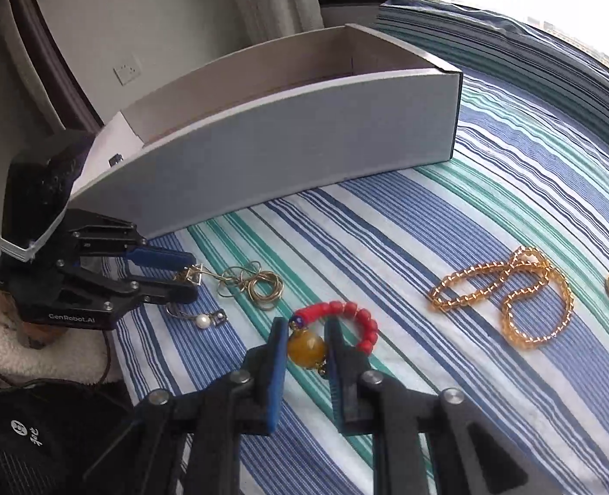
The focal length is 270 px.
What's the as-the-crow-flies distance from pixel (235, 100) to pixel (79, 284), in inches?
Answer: About 17.3 in.
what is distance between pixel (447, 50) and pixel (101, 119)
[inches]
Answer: About 44.3 in.
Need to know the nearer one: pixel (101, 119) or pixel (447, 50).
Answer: Pixel (447, 50).
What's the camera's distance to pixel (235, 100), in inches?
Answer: About 17.4 in.
